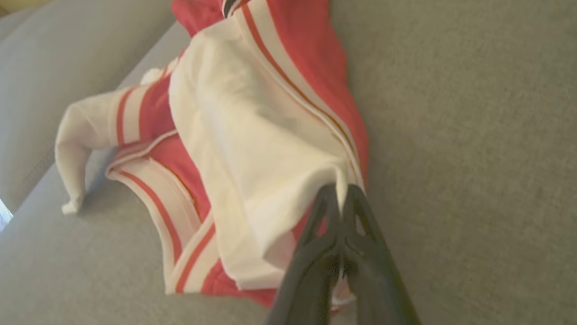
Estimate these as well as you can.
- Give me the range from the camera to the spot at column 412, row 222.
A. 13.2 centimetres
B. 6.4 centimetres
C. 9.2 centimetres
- A.
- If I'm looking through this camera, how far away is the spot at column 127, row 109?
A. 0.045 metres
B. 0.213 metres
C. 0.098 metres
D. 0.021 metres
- B.
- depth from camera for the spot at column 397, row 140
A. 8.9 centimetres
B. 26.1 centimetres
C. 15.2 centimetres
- C.
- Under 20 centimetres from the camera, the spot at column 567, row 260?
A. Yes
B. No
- A.
